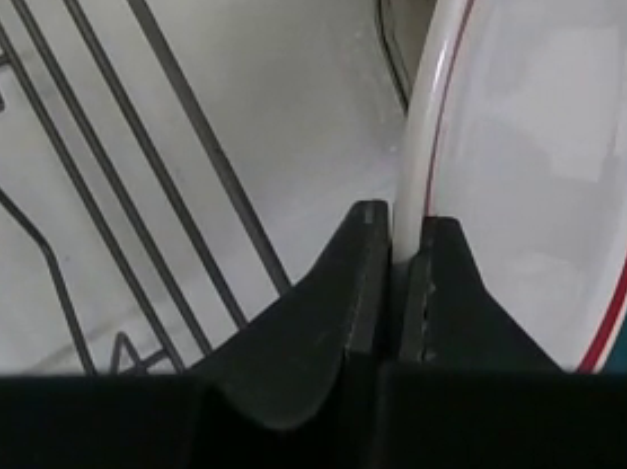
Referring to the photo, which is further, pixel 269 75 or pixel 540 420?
pixel 269 75

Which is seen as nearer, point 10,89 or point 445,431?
point 445,431

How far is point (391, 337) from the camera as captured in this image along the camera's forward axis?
0.113 m

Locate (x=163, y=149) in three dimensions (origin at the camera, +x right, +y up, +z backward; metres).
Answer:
(-0.054, 0.031, -0.334)

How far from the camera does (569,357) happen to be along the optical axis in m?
0.231

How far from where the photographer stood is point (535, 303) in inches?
8.63

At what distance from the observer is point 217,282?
341mm

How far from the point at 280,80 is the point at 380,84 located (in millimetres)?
43

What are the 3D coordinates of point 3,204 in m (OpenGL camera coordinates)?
(-0.102, 0.011, -0.313)

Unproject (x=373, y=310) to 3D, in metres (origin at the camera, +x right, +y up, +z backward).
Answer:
(0.007, -0.008, -0.101)

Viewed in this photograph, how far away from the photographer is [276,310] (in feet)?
0.331

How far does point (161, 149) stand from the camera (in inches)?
13.13

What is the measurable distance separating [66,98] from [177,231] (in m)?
0.061

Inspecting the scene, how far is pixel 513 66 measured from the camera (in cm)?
19.2

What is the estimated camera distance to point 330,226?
1.181 ft

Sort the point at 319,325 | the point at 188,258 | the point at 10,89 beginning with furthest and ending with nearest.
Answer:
1. the point at 188,258
2. the point at 10,89
3. the point at 319,325

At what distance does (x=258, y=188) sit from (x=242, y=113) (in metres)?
0.029

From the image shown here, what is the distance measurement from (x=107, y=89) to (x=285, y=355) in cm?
25.5

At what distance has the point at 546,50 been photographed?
0.661ft

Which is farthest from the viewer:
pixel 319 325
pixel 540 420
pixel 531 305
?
pixel 531 305

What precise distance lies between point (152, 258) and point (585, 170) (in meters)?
0.168

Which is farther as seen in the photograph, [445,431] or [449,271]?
[449,271]

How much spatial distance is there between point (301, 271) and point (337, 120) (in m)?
0.062
